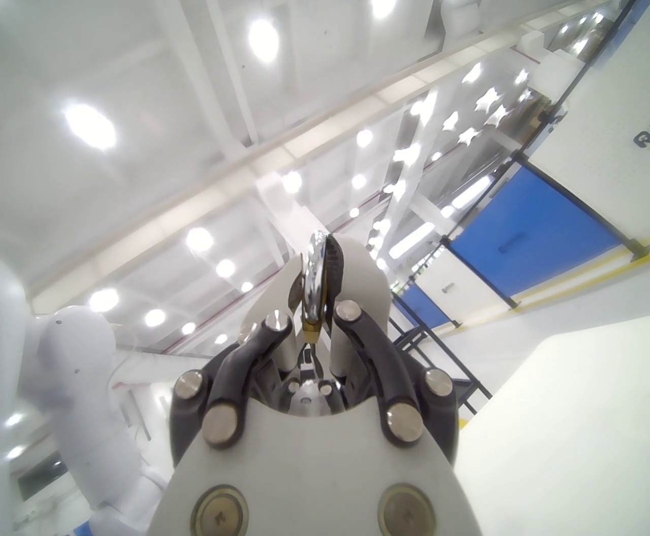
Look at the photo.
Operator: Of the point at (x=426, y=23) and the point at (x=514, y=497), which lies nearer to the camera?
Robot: The point at (x=514, y=497).
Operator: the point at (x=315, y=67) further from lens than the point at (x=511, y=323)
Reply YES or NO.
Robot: YES.
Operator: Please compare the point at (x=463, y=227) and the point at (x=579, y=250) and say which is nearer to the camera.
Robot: The point at (x=579, y=250).
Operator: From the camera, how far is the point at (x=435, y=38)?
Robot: Around 12.1 ft.
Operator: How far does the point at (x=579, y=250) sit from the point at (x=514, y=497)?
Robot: Around 8.6 ft.
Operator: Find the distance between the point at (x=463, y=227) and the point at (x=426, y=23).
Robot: Around 10.5 ft.
